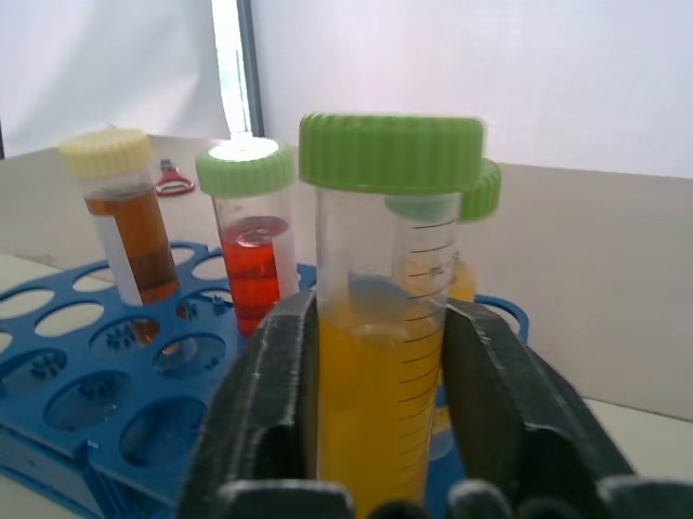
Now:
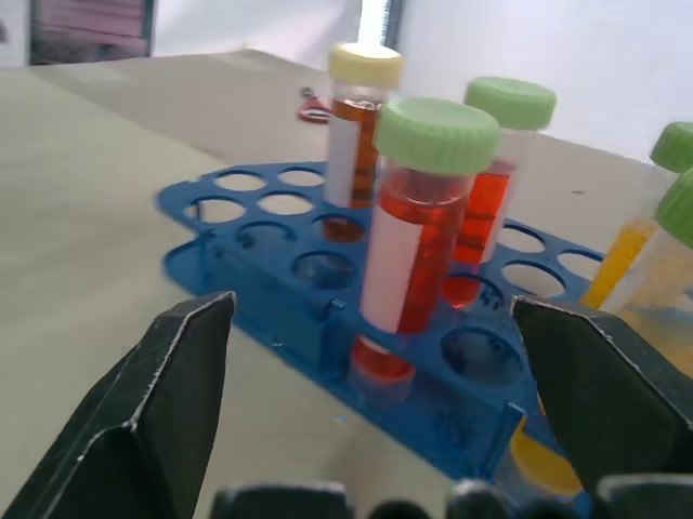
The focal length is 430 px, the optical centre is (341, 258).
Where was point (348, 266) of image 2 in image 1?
[126, 384]
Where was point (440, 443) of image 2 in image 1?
out of view
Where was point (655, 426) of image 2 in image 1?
on the gripper
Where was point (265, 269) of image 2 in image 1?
[7, 421]
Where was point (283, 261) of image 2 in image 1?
[37, 401]
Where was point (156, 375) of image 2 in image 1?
on the gripper
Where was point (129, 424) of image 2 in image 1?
on the gripper
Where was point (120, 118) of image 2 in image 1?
out of view
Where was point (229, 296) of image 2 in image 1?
on the gripper
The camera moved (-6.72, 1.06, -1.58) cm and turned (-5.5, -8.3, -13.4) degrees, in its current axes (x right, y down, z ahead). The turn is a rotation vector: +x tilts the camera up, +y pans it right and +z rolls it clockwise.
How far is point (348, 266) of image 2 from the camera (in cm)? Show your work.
Match in image 1: (126, 384)
Lens distortion: small
Without the rotation = (126, 384) rotated by (5.5, 8.3, 13.4) degrees = (185, 293)
Disparity in x = 185 - 348 = -163 px
Pixels from centre = 185 - 341 = -156 px
Depth = (focal length * move right - pixels from centre * move ahead) / disparity = (430 * (-6.72) - (-156) * (-1.58)) / (-163) = (-2889.6 - 246.48) / (-163) = -3136.08 / (-163) = 19.2 cm
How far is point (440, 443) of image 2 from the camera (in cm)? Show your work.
Match in image 1: out of view, so can't triangulate
Depth by eye ~ 16.1 cm
